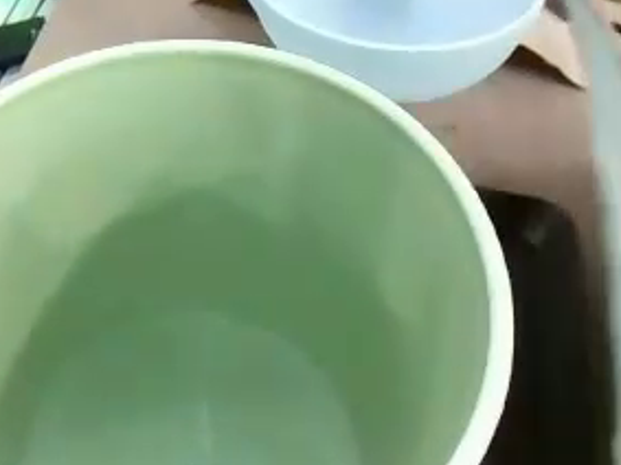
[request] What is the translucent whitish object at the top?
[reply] It looks like a bowl or a similar round plastic container.
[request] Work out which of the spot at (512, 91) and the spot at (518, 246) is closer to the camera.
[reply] the spot at (518, 246)
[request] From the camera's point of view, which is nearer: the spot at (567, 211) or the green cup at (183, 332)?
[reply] the green cup at (183, 332)
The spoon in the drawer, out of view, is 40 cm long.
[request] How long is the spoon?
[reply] The spoon is 40 cm long.
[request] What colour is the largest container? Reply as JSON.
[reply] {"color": "green"}
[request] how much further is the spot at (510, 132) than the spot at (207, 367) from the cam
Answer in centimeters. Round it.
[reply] approximately 47 cm
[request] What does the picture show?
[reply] A close-up looking down into a round, open container, with a bowl-like container and a dark object near it on a brown surface.
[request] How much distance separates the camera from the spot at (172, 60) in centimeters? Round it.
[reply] approximately 12 cm
